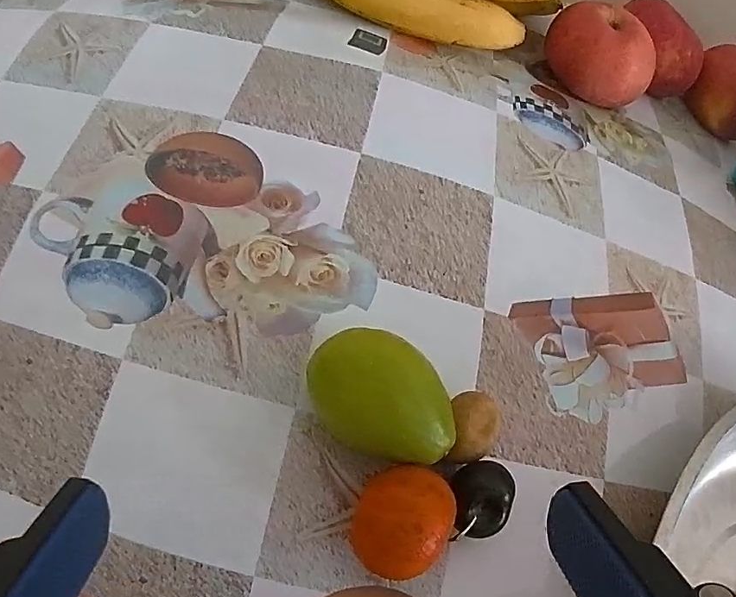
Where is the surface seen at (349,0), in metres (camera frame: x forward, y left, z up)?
(0.282, 0.008, 0.179)

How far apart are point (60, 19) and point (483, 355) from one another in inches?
11.69

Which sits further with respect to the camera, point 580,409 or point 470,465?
point 580,409

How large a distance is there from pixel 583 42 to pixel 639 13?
0.315 feet

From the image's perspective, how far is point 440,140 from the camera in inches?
10.12

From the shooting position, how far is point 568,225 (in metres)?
0.254

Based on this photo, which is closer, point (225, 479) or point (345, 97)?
point (225, 479)

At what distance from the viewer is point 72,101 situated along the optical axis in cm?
22.2

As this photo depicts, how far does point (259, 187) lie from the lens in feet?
0.731

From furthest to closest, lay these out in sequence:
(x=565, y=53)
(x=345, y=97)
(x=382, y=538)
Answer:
(x=565, y=53) > (x=345, y=97) > (x=382, y=538)

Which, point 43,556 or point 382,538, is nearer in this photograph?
point 43,556

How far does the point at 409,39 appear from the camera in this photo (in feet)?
0.976

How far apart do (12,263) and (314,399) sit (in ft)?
0.449

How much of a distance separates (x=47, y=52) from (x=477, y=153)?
0.786ft

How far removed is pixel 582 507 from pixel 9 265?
0.707 ft

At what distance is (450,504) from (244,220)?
137 mm

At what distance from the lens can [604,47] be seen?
27.3 centimetres

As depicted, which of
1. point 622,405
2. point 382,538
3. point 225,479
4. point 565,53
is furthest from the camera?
point 565,53

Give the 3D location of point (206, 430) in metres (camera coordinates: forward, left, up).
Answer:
(0.174, 0.056, -0.046)

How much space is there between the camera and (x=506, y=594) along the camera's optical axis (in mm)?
171

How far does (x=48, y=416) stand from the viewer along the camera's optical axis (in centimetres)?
16.1

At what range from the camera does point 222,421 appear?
17.7cm

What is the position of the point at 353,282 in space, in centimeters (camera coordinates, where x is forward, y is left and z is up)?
(21.2, 0.6, 0.6)
